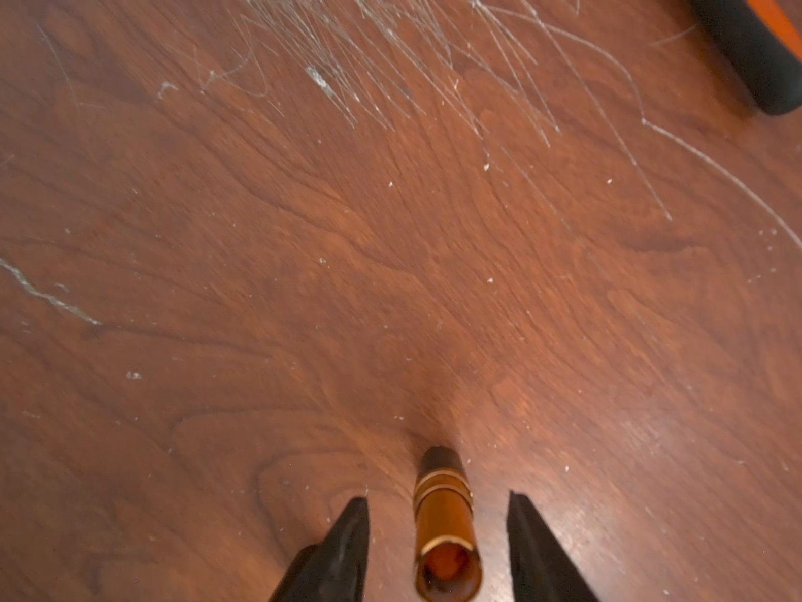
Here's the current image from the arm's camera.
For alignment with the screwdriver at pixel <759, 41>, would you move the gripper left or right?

right

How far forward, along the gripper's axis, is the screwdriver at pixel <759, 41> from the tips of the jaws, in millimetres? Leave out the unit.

112

